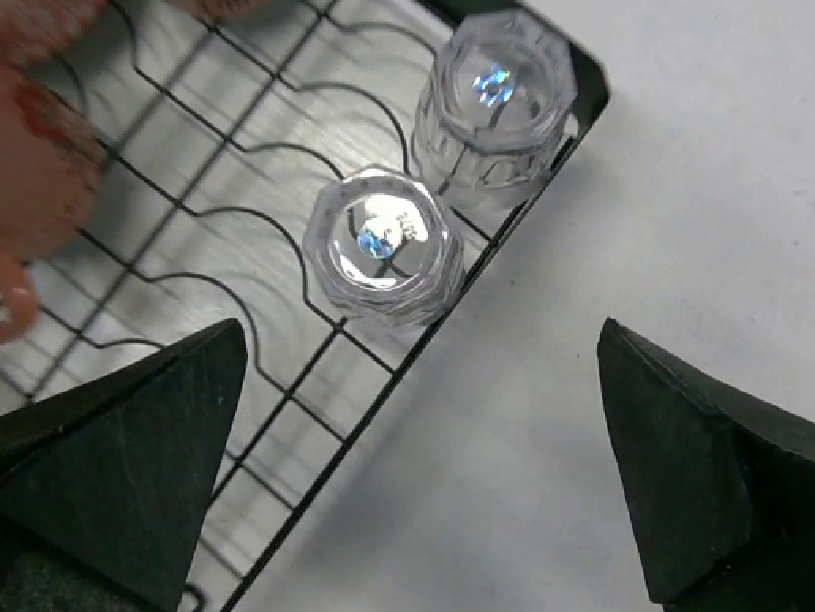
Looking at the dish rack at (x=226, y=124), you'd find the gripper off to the right in this shot.
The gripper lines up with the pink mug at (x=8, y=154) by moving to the left.
